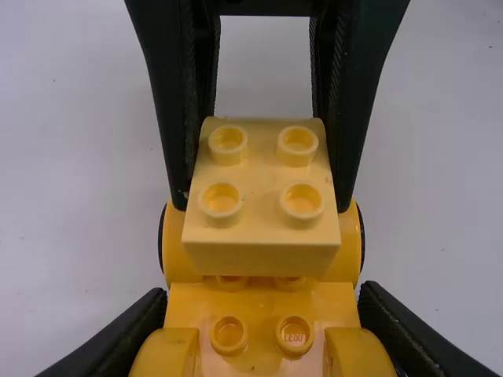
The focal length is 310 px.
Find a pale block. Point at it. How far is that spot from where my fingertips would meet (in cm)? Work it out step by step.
Where the fingertips would meet: pixel (259, 302), depth: about 9.5 cm
Pale block: pixel (262, 184), depth: about 7.1 cm
Ahead = object depth - fingertip depth = 7.1 - 9.5 = -2.4 cm
Right of the fingertips: about 0.0 cm
Down from the fingertips: about -3.6 cm
Total distance = sqrt(ahead^2 + right^2 + down^2) = sqrt((-2.4)^2 + 0.0^2 + (-3.6)^2) = 4.3 cm
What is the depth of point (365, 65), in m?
0.063
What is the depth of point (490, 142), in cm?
15.0
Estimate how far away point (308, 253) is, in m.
0.066
